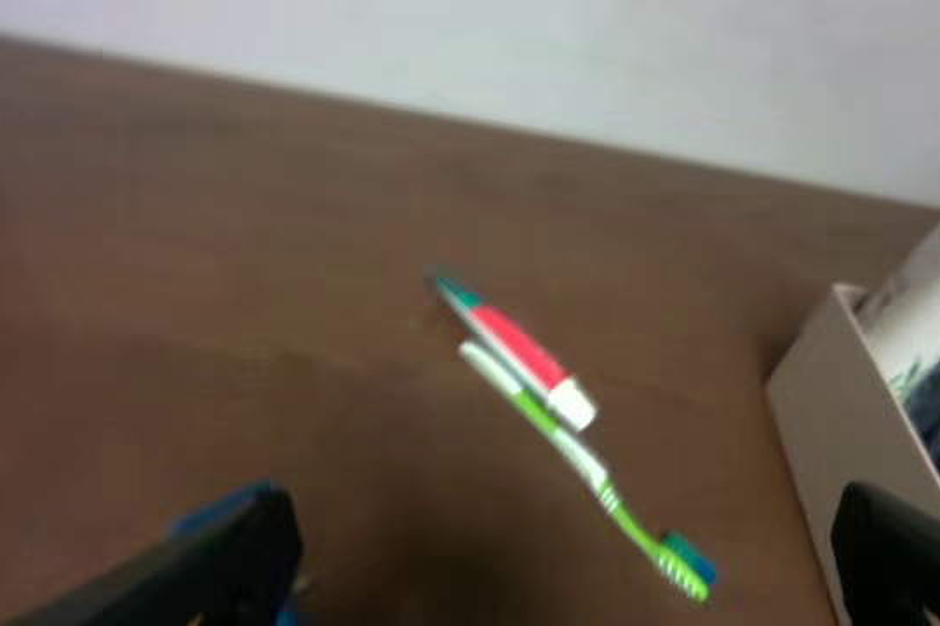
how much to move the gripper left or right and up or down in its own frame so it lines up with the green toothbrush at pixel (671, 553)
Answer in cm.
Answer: It's 5.7 cm to the right and 14.9 cm down.
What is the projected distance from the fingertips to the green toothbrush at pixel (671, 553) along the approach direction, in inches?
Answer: Approximately 4.8 in.
